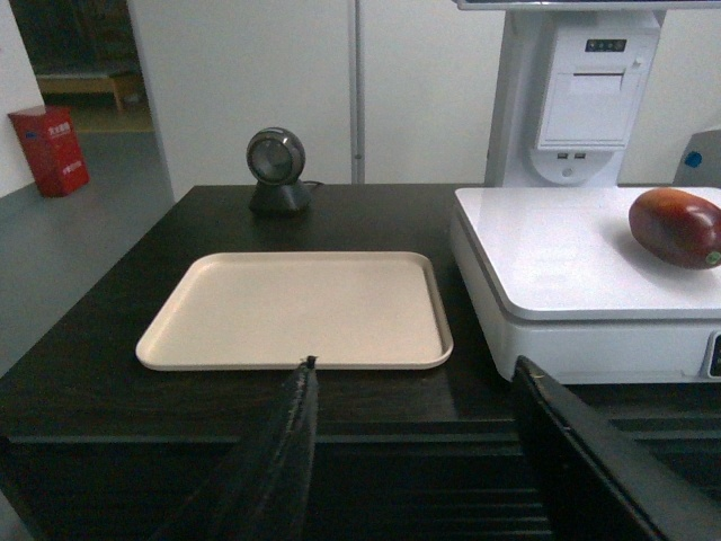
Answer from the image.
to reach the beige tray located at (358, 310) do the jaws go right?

No

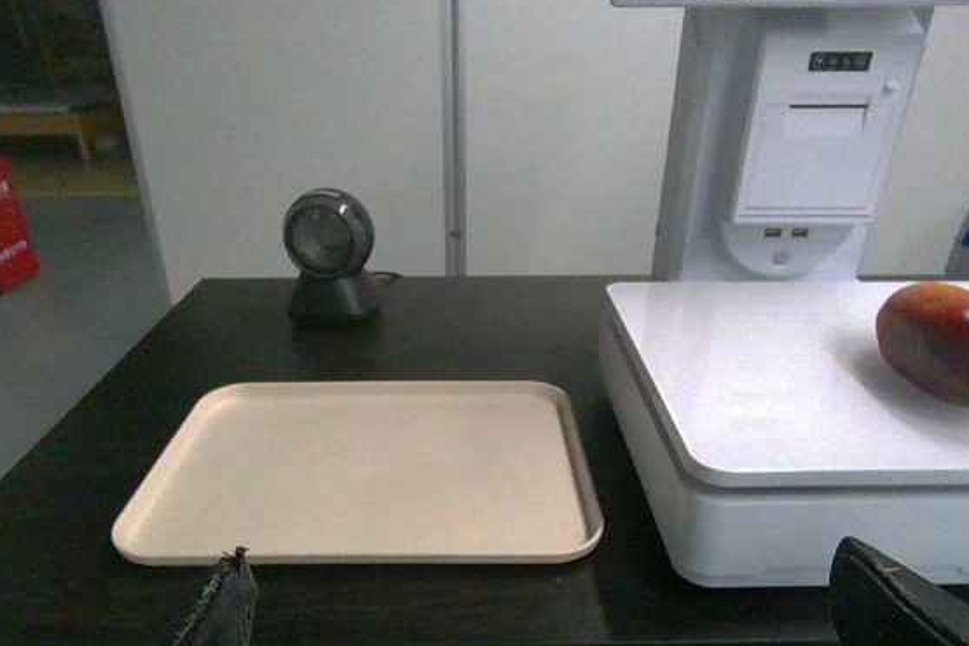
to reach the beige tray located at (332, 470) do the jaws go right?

No

